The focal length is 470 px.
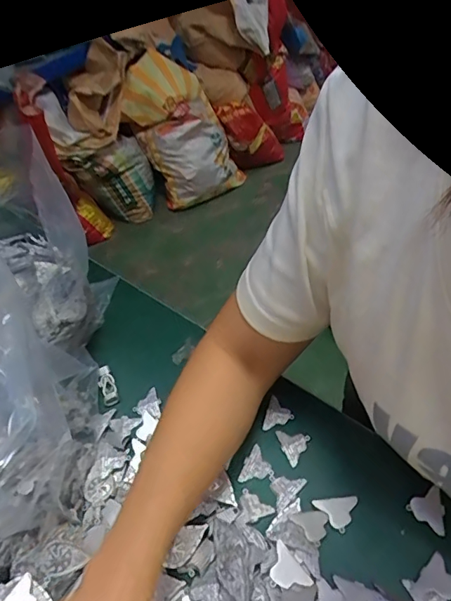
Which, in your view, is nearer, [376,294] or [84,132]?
[376,294]

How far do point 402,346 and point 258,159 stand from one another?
1.785 meters

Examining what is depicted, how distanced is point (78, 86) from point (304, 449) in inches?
68.92

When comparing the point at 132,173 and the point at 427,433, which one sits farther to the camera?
the point at 132,173

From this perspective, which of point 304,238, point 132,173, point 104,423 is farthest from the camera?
point 132,173

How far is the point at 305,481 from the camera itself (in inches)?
15.96

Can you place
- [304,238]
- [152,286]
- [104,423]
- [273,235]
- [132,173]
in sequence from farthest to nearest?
[132,173]
[152,286]
[104,423]
[273,235]
[304,238]

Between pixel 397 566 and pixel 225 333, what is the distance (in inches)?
8.71

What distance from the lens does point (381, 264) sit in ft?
0.889

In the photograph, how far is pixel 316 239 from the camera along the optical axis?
0.300m

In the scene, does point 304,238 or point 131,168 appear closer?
point 304,238

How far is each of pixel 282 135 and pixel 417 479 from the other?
186.6 centimetres

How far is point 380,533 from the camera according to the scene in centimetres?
37.2

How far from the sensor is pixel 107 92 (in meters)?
1.735

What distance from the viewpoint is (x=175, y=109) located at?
1.763m

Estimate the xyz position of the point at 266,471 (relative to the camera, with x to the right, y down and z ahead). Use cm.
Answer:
(3.6, 15.2, 41.6)

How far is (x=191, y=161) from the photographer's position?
6.088 feet

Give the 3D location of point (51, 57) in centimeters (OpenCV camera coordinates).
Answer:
(-64.5, -90.3, 174.2)

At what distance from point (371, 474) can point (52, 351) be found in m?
0.312

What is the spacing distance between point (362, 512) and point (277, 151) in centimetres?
177.7

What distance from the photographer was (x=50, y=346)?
45.1cm

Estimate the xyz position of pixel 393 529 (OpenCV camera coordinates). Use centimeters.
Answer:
(13.3, 18.2, 37.2)

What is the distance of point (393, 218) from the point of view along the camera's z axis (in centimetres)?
26.0
